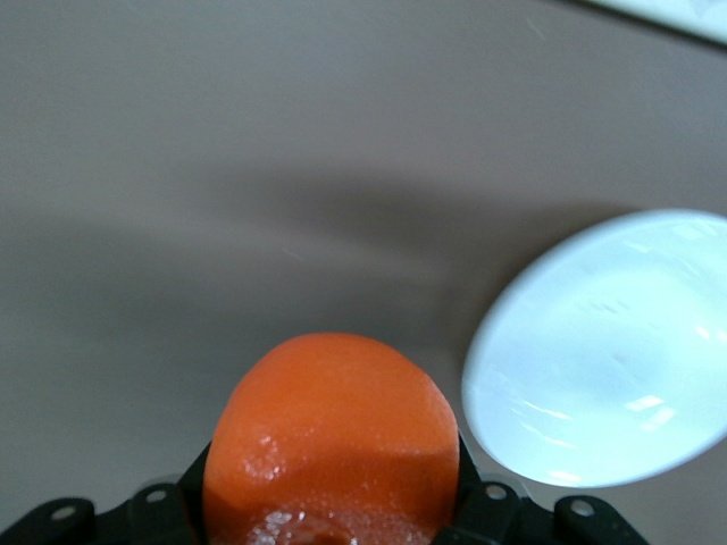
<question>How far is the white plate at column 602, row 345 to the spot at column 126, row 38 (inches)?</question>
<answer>13.9 in</answer>
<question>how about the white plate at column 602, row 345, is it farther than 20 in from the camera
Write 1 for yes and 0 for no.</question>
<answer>0</answer>
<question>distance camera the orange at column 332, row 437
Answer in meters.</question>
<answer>0.108 m</answer>
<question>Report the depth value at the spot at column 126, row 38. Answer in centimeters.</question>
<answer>21.9 cm</answer>
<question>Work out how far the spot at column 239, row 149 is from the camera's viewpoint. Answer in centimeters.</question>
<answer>24.6 cm</answer>
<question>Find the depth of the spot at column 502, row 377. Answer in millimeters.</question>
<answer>311 mm</answer>
